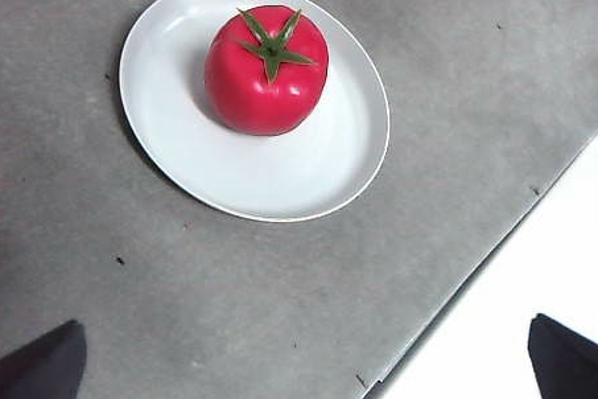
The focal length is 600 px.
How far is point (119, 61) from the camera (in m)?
0.39
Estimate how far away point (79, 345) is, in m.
0.12
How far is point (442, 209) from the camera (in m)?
0.44
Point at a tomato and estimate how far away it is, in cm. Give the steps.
Location: (268, 56)
Edge pixels: (245, 132), (286, 8)
Size in the image = √((286 − 245)² + (132 − 8)²) = 131 px
True size ≈ 8.2 cm
Distance from the camera = focal length × true size / size in the image = 600 × 8.2 / 131 = 37.6 cm
